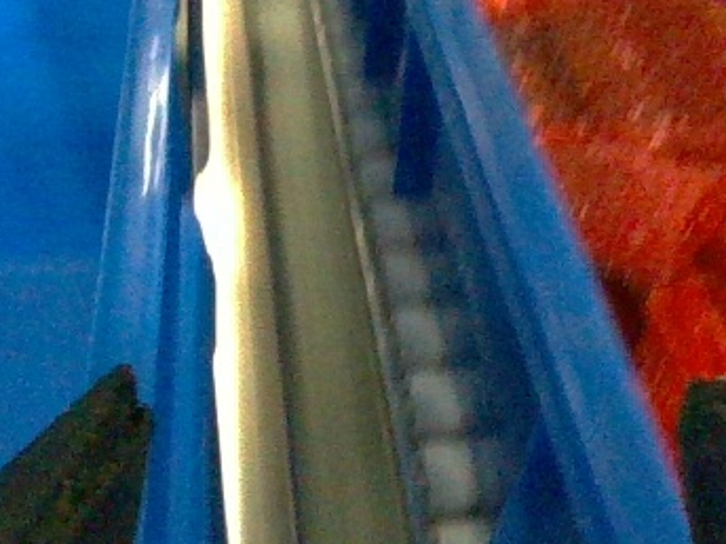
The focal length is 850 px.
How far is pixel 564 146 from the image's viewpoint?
0.362m

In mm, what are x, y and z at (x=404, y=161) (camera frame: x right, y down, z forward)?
(21, -59, 443)

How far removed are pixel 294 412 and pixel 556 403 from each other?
0.717 ft

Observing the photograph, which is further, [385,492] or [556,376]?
[385,492]

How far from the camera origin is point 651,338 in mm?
296

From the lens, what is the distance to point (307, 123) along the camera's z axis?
0.508 m

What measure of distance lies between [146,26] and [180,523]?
16.1 cm

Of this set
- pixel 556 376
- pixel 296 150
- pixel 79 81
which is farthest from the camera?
pixel 296 150

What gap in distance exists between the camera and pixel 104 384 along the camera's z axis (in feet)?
0.318

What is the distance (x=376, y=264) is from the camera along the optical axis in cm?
46.2

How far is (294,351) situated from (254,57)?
0.227 meters

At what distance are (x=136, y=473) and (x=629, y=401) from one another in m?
0.127

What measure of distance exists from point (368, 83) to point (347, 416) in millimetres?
238

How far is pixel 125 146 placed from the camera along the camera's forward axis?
0.763 ft

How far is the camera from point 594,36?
15.87 inches

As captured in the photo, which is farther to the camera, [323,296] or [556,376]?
[323,296]

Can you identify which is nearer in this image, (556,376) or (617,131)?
(556,376)

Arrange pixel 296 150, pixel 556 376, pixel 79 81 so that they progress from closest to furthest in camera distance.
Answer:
pixel 556 376
pixel 79 81
pixel 296 150

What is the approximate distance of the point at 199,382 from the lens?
20.9 centimetres

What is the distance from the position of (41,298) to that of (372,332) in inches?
6.32

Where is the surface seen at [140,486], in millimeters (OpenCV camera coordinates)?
(-25, 24, 98)

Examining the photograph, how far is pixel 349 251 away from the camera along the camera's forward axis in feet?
1.504

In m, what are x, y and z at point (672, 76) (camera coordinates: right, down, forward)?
(0.144, -0.092, 0.391)
